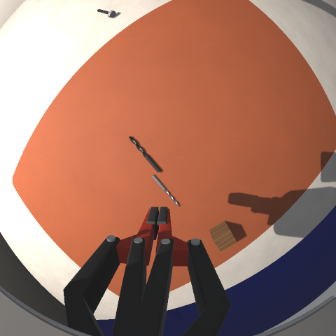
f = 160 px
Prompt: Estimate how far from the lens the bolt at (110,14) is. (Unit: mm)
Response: 164 millimeters

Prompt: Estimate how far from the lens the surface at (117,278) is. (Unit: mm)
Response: 265 millimeters

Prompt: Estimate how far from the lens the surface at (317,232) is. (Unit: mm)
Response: 1193 millimeters

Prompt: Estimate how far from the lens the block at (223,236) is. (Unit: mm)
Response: 203 millimeters

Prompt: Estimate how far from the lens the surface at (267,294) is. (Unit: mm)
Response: 1390 millimeters

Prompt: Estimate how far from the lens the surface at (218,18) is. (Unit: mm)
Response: 169 millimeters

